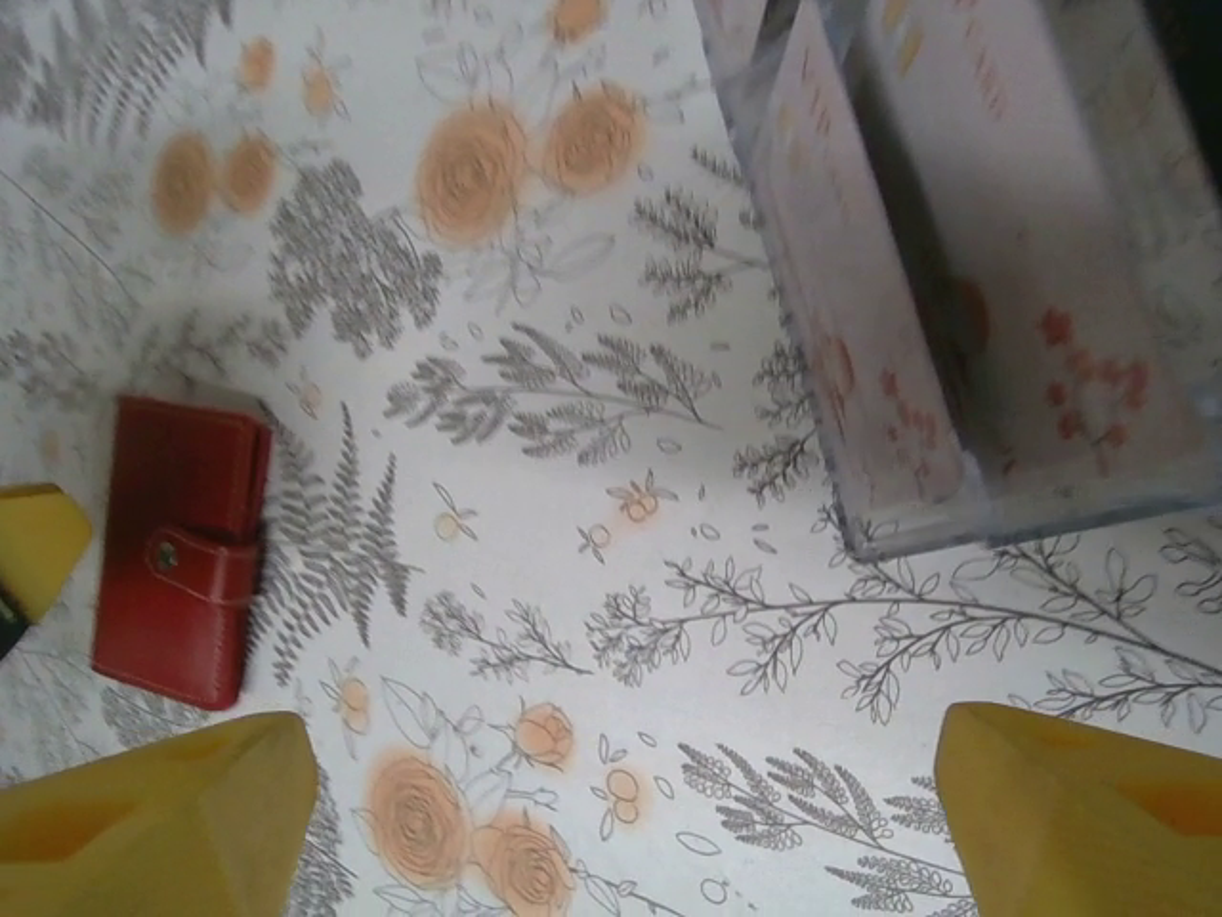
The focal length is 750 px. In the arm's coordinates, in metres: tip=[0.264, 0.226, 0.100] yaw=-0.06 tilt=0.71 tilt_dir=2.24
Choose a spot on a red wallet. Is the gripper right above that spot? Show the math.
Red wallet: pixel (188, 476)
Going straight down, the gripper lands at: (814, 636)
Error right in the picture: about -0.211 m
Error up in the picture: about 0.044 m
Picture right, in the arm's axes = (cos(yaw), sin(yaw)) = (cos(-0.06), sin(-0.06)) = (0.998, -0.060)
Picture up, in the arm's axes = (-sin(yaw), cos(yaw)) = (0.060, 0.998)
Move = error right * picture right + error up * picture up = -0.211 * (0.998, -0.060) + 0.044 * (0.060, 0.998) = (-0.208, 0.057) m
New position = tip + move = (0.264, 0.226) + (-0.208, 0.057) = (0.056, 0.283) m
Distance to move = sqrt((-0.208)^2 + 0.057^2) = 0.216 m
Lined up (within 0.02 m)? 0.216 >= 0.02, so no
